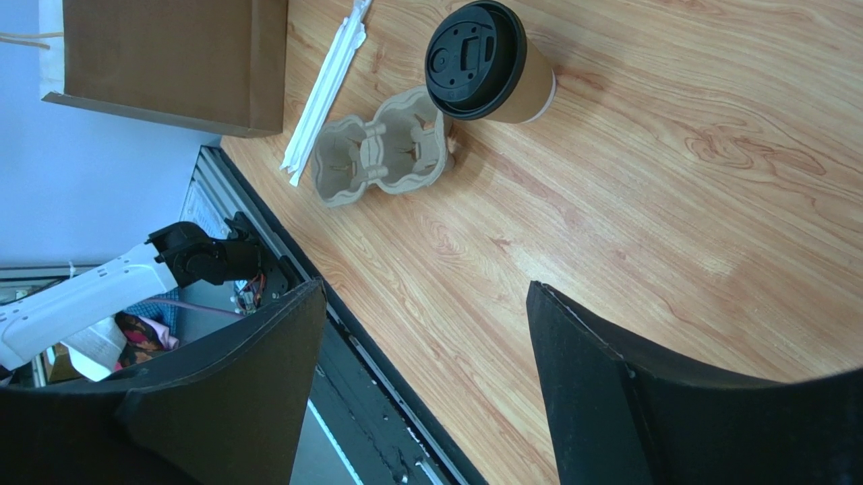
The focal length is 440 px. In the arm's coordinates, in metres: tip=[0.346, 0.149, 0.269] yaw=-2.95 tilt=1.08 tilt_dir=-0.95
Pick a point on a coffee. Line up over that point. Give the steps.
Coffee: pixel (488, 62)
Where the gripper would land: (622, 273)
Gap right in the image ≈ -0.059 m
Gap up in the image ≈ 0.153 m
Image right, in the arm's axes = (cos(yaw), sin(yaw)) = (cos(-2.95), sin(-2.95)) = (-0.982, -0.190)
Image up, in the arm's axes = (-sin(yaw), cos(yaw)) = (0.190, -0.982)
Move = gap right * image right + gap up * image up = -0.059 * (-0.982, -0.190) + 0.153 * (0.190, -0.982) = (0.087, -0.139) m
New position = tip + move = (0.346, 0.149) + (0.087, -0.139) = (0.433, 0.010) m
Length of the move = sqrt(0.087^2 + (-0.139)^2) = 0.164 m
Already lined up (within 0.02 m)? 0.164 >= 0.02, so no
